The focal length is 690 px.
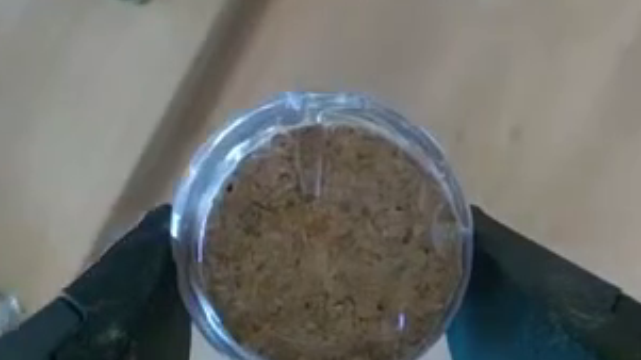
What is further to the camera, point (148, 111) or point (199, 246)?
point (148, 111)

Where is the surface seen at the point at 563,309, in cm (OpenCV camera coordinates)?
(2.4, 1.3, 7.5)

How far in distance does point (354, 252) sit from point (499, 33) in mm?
179

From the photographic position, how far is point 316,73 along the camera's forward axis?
0.25m

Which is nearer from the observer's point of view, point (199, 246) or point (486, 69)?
point (199, 246)

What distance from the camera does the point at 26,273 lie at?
8.98 inches

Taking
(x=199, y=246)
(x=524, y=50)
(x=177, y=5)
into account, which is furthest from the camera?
(x=524, y=50)

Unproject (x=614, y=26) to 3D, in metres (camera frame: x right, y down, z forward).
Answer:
(0.096, -0.051, 0.234)

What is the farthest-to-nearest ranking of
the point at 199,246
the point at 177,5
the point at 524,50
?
the point at 524,50
the point at 177,5
the point at 199,246

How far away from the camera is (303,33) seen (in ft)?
0.83

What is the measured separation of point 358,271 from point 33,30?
0.619 feet

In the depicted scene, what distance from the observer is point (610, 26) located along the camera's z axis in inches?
9.22

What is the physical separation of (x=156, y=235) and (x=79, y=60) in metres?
0.15

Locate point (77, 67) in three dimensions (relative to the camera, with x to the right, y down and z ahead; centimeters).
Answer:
(-8.2, -3.8, 22.4)

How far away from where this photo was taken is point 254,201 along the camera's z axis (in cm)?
8.1

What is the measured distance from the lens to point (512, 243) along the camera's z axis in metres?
0.09

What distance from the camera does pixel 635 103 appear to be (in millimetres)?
233

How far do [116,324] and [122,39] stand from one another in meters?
0.17

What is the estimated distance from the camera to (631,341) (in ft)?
0.22

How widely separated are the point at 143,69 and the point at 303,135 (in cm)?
15.2

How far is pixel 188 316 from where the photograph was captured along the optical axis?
8.0cm

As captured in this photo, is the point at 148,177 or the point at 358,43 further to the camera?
the point at 358,43
